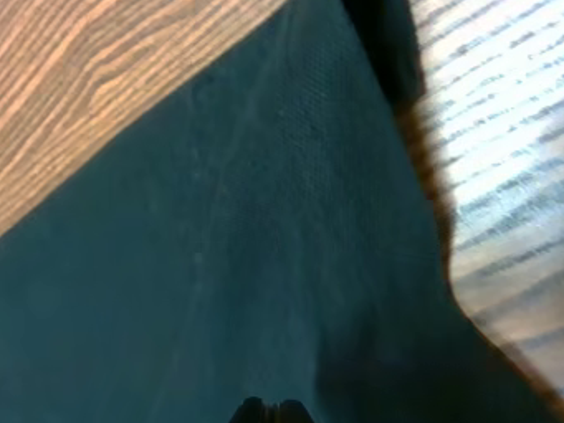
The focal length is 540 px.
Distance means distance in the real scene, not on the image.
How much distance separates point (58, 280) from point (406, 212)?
133mm

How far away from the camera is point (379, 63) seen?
12.7cm

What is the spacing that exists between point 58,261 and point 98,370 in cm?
4.2

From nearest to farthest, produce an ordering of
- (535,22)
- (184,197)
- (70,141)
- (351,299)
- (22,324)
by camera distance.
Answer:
(535,22)
(351,299)
(184,197)
(70,141)
(22,324)

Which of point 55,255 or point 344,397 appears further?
point 55,255

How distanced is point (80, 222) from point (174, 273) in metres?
0.044

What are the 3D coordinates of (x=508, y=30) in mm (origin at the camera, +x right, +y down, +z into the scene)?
(47, -38, 114)

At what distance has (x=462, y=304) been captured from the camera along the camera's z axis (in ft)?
0.407

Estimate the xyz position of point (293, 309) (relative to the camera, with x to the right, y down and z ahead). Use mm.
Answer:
(3, 27, 144)

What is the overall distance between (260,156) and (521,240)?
0.217 ft

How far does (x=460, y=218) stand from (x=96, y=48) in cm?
12.6

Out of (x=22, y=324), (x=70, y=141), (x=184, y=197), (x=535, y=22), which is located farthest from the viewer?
(x=22, y=324)

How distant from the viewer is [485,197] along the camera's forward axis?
0.392ft

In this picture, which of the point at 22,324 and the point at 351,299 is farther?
the point at 22,324

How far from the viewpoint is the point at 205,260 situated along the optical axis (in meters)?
0.158

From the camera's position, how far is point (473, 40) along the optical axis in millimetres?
118

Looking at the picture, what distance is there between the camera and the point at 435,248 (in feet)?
0.407

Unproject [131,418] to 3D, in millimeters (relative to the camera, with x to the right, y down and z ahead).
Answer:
(-53, 73, 184)

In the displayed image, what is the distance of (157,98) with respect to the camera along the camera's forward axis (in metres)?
0.164

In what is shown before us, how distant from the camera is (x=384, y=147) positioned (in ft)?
0.412

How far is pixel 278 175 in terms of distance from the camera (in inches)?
5.51

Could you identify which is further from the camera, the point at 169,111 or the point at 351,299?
the point at 169,111

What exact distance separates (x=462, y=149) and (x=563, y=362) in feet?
0.167
